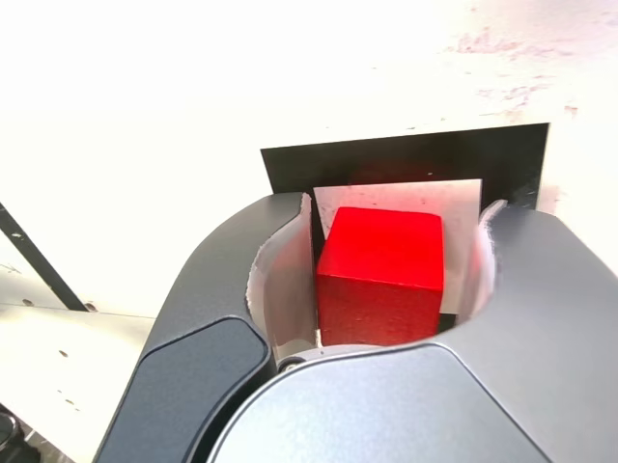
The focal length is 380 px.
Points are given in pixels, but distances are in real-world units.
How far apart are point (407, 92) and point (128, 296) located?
8.11 inches

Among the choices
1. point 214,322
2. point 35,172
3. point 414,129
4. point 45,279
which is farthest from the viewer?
point 45,279

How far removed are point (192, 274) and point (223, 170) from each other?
81mm

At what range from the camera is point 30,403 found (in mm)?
445

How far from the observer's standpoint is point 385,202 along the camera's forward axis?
0.146 meters

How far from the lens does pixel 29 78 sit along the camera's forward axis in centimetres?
15.6

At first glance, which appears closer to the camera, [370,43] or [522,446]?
[522,446]

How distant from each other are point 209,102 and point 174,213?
6.3 cm

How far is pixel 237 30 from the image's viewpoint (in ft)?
0.402

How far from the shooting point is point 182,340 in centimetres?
7.1

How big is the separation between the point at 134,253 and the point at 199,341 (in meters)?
0.159

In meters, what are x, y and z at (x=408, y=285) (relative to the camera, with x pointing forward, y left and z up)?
(0.114, -0.031, -0.016)

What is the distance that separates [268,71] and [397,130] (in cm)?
4.8

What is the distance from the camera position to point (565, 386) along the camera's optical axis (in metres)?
0.055

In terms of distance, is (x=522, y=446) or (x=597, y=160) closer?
(x=522, y=446)

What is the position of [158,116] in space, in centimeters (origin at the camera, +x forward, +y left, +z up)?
(15.0, 5.9, 4.6)

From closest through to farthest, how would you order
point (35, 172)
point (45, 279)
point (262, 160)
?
point (262, 160), point (35, 172), point (45, 279)

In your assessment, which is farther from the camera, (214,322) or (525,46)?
(525,46)

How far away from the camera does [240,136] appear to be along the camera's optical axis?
0.478 feet

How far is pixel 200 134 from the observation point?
0.150 meters

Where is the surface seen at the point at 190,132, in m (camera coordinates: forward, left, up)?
(0.151, 0.046, 0.040)

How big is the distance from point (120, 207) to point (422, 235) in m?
0.147

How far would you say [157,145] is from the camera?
15.9 cm
